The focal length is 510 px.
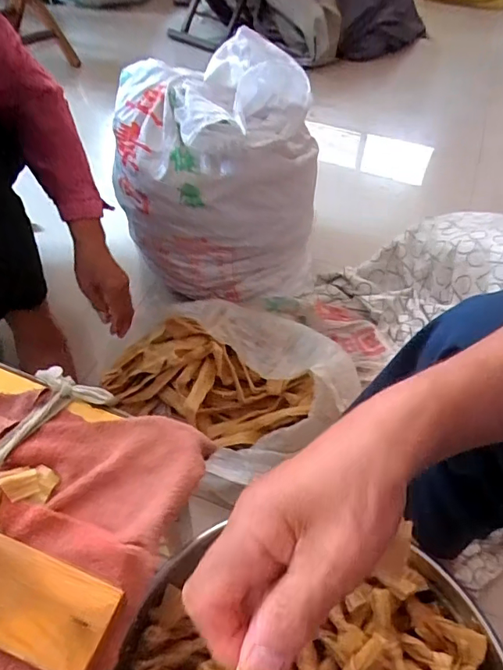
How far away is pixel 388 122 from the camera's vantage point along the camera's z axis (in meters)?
2.43

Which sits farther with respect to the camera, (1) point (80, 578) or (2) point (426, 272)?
(2) point (426, 272)

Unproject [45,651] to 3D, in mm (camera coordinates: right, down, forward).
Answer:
(-102, 158, 252)

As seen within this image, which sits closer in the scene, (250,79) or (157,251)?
(250,79)

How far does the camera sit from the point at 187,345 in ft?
2.72

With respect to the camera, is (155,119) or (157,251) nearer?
(155,119)

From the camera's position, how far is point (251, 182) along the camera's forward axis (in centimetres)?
79.3

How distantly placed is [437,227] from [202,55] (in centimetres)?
152.1

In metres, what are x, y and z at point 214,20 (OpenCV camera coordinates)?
(-0.159, -1.345, 2.163)

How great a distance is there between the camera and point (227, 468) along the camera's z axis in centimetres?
71.1

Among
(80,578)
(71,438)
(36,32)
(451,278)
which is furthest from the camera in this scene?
(36,32)

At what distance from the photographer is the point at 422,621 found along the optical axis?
1.342 ft

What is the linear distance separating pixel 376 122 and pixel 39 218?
1779 millimetres

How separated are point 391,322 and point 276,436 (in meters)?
0.34

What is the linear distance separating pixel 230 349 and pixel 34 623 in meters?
0.55

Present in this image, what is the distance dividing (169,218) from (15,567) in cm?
65.2

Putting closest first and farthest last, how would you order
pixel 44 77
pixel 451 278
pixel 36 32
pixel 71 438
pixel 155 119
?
pixel 71 438, pixel 44 77, pixel 155 119, pixel 451 278, pixel 36 32

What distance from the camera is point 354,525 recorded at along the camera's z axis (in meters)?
0.22

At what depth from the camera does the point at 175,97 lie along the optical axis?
76.3 centimetres

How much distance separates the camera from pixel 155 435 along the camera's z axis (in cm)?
34.7

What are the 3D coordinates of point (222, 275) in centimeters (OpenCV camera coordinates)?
(-5.2, -11.0, 93.0)

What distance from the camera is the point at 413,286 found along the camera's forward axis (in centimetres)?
91.4

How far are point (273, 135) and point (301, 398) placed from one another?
0.40 metres
